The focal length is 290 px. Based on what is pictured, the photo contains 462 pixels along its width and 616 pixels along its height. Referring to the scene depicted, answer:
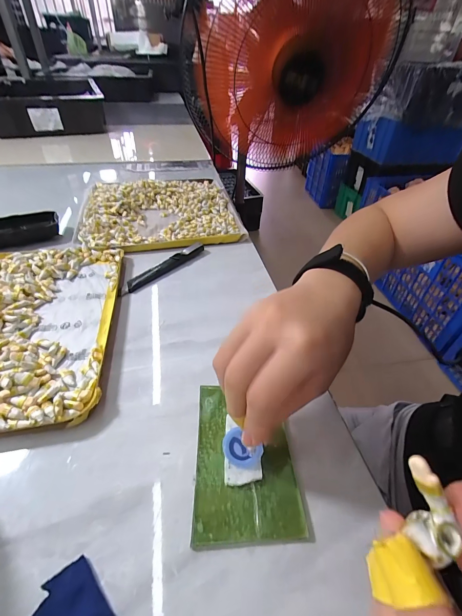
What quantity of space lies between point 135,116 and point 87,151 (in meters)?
0.381

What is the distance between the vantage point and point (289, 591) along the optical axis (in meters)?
0.159

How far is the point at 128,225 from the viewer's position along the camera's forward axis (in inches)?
17.39

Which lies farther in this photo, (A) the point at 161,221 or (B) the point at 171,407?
(A) the point at 161,221

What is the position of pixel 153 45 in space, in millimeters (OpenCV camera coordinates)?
(-501, -1695, 1885)

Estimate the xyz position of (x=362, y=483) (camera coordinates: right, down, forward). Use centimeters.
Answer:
(8.9, 11.9, 19.8)

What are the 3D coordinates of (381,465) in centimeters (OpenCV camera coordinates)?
(17.6, 18.4, 34.2)

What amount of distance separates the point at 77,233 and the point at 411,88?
183.6 cm

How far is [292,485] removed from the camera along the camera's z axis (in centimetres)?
19.4

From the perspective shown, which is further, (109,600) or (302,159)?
(302,159)

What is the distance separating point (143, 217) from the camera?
0.468 m

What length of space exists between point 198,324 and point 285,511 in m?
0.180

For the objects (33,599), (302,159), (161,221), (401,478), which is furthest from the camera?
(302,159)

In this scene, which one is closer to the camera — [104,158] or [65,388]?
[65,388]

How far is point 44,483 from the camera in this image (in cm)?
19.3

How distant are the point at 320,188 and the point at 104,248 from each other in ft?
7.397

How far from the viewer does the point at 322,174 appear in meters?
2.250

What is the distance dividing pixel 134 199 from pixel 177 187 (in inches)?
3.11

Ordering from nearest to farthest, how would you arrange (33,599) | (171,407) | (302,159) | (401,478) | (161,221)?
(33,599)
(171,407)
(401,478)
(161,221)
(302,159)

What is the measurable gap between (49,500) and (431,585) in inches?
8.08

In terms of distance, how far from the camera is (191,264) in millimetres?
380

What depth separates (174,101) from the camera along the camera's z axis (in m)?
1.175

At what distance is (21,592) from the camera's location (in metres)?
0.155
